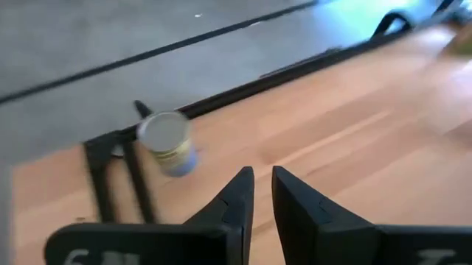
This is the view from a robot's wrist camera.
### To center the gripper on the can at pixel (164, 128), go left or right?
left

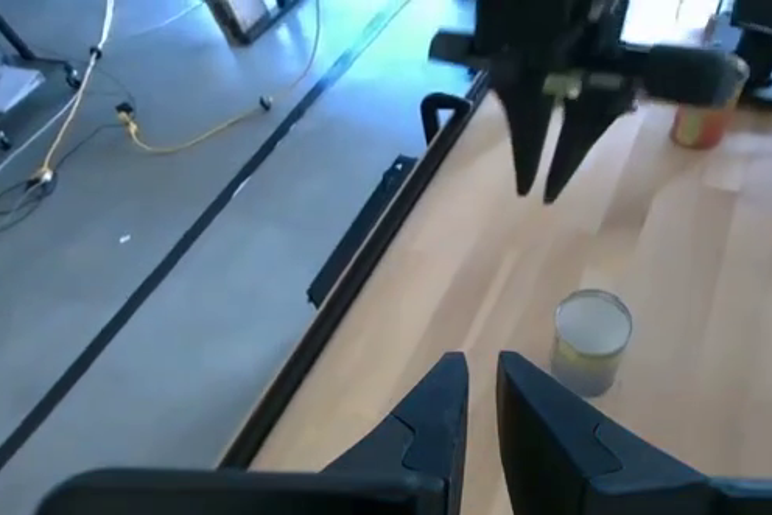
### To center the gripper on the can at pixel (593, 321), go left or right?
right

